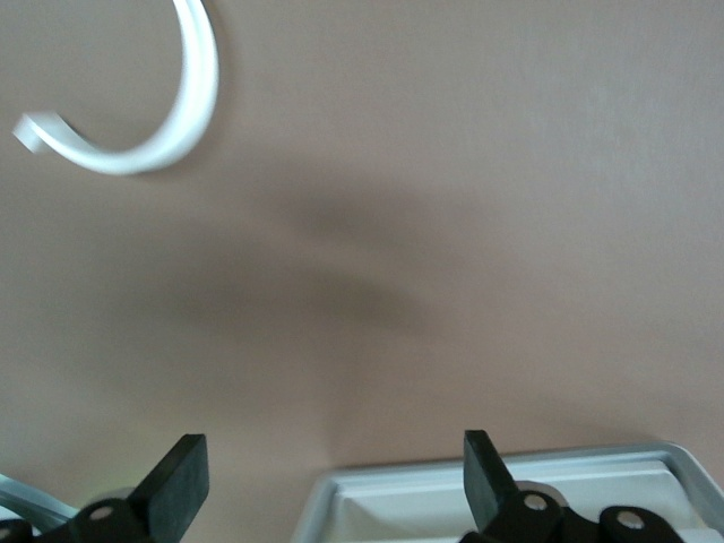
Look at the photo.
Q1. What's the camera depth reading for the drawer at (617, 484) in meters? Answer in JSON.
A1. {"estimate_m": 0.304}

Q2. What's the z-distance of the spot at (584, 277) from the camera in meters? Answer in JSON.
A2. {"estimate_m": 0.297}

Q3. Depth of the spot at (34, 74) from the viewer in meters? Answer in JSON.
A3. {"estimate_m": 0.333}

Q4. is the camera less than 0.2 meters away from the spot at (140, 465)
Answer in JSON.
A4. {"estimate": false}

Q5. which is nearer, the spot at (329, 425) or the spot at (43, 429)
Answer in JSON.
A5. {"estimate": "spot at (329, 425)"}

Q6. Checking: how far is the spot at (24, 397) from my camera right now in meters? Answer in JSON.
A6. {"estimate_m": 0.442}

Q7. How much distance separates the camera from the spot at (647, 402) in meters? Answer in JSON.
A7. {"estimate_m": 0.314}

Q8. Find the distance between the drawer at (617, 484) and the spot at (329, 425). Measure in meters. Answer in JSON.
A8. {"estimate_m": 0.220}

